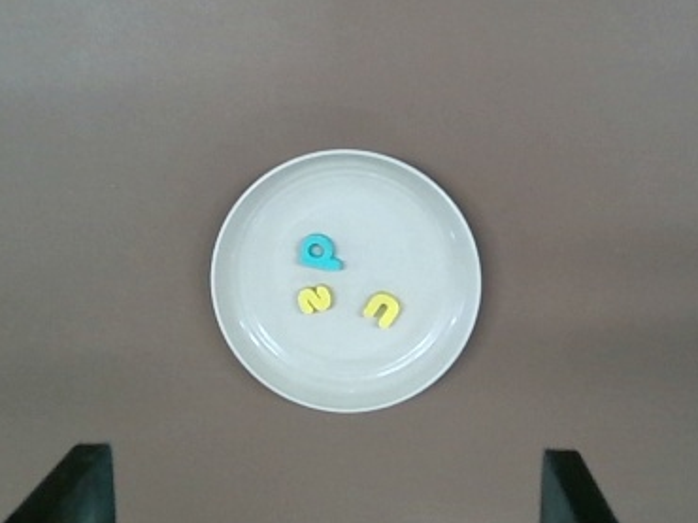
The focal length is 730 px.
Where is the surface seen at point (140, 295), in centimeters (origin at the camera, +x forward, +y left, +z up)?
(58.1, 16.2, -2.5)

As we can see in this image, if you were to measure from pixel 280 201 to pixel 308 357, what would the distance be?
0.406ft

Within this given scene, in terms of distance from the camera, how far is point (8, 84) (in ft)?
1.812

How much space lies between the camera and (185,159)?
1.816 ft

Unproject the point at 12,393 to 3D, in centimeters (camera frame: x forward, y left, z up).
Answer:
(60.8, 27.1, -10.5)

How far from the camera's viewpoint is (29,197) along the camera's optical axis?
571mm

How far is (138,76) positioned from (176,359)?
0.725ft

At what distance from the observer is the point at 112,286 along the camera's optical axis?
22.87 inches

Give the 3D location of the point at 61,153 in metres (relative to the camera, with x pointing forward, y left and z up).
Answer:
(0.561, 0.219, 0.083)

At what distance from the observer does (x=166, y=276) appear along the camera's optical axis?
1.888 ft

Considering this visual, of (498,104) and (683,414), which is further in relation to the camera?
(683,414)

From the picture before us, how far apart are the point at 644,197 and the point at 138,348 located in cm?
40.6

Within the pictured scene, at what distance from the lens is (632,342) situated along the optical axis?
1.823ft

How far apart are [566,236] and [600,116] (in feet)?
0.304

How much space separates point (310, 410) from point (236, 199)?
6.95 inches

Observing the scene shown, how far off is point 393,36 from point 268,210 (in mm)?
157

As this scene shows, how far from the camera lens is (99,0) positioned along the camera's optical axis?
53.2 cm

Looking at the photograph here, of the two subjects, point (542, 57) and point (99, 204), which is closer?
point (542, 57)

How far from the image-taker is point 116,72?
1.783 ft

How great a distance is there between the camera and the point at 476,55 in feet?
1.700

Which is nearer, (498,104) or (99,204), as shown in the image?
(498,104)
